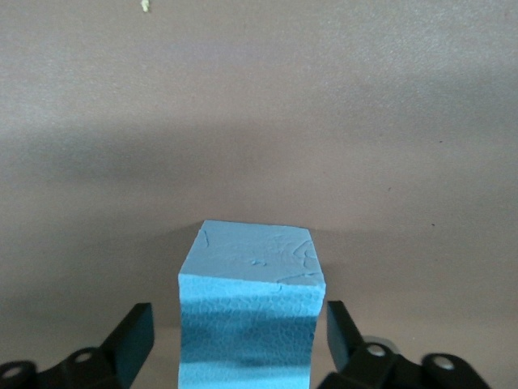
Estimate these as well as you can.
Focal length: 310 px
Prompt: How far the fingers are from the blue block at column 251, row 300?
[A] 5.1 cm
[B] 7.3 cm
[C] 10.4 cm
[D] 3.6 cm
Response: D

